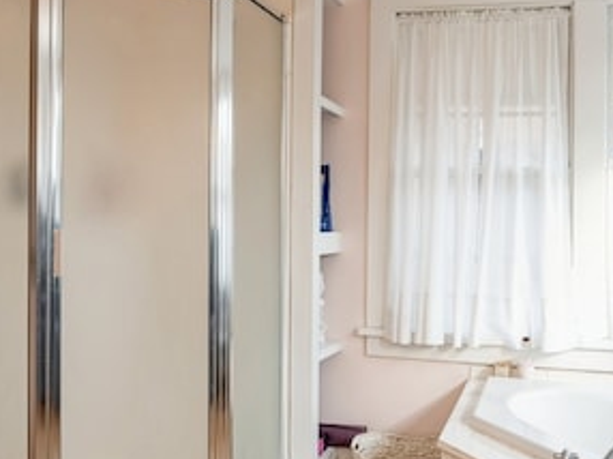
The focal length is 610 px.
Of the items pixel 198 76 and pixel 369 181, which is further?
pixel 369 181

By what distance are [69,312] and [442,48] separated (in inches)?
67.1

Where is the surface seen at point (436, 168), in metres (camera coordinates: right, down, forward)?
(0.56, -0.26, 2.52)

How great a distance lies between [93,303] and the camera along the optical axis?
196cm

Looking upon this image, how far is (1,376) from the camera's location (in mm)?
1952

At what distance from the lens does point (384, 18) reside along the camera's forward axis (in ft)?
8.66

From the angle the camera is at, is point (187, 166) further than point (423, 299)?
No

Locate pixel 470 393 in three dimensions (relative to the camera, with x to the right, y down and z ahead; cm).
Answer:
(65, 64, 230)

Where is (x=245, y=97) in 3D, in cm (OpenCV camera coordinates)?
(-19, -45, 219)

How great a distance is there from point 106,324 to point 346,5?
1.67 meters

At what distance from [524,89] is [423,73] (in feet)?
1.43

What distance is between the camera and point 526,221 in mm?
2385

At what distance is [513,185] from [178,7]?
1390 mm

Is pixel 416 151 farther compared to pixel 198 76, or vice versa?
pixel 416 151

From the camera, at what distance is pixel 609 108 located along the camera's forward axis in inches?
92.7

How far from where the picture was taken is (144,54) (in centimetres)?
199

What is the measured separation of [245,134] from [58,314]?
0.80 m

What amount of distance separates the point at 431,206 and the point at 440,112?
0.40 m

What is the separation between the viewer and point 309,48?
2415 mm

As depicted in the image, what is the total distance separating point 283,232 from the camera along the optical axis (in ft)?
8.08

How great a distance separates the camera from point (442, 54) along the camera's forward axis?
252 cm
